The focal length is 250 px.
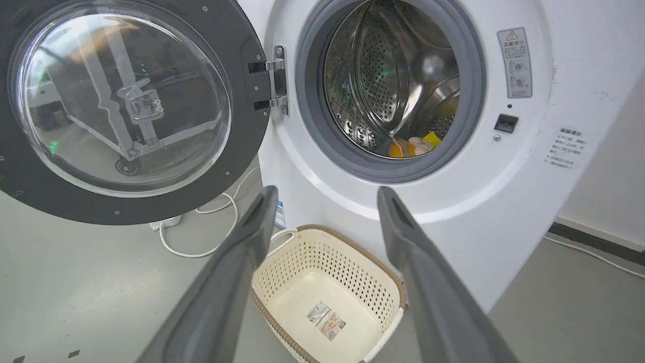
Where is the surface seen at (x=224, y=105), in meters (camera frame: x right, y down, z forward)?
(-0.163, -0.127, 0.408)

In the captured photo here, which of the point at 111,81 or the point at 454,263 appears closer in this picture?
the point at 111,81

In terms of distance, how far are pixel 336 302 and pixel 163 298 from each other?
44.6 centimetres

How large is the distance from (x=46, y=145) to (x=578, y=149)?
674mm

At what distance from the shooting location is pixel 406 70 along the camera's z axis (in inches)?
28.37

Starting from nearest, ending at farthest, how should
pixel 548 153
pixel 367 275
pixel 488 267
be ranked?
1. pixel 548 153
2. pixel 488 267
3. pixel 367 275

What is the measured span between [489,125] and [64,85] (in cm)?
57.5

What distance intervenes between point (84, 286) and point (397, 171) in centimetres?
87.3

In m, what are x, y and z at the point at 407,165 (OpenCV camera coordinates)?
(0.153, -0.028, 0.448)

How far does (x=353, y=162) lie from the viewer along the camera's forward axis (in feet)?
1.706

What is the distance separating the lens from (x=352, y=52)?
29.82 inches

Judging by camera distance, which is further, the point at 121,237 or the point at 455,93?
the point at 121,237

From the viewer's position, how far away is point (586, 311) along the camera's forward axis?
22.82 inches

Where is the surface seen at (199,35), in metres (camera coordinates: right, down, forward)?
(-0.196, -0.233, 0.385)

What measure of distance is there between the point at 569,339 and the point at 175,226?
1135mm

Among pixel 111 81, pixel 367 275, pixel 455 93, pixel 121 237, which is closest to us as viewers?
pixel 111 81

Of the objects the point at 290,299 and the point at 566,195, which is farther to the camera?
the point at 290,299

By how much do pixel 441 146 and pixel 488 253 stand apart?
0.629 feet

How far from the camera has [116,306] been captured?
60.4cm

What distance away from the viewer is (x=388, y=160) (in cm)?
51.6

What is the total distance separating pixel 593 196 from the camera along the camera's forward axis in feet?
2.249

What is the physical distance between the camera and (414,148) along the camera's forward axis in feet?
2.137

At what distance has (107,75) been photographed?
329 mm
